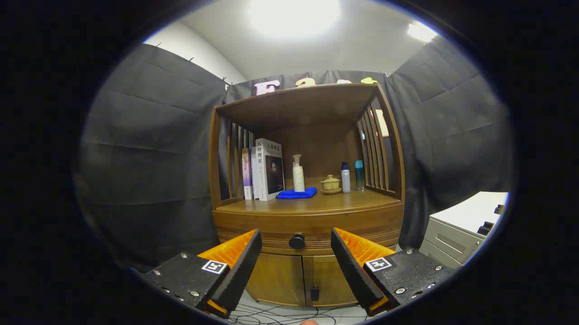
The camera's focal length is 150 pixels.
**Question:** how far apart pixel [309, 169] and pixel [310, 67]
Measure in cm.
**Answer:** 228.7 centimeters

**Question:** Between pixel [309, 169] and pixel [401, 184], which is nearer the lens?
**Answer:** pixel [401, 184]

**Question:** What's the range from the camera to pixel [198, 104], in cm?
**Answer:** 95.3 centimeters

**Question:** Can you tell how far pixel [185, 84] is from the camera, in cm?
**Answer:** 77.9 centimeters

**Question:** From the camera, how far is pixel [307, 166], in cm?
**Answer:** 71.0 centimeters

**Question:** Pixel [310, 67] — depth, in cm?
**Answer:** 189.4 centimeters

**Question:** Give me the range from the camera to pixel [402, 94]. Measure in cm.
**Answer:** 99.0 centimeters

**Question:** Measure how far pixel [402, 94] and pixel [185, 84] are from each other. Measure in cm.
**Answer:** 201.5 centimeters

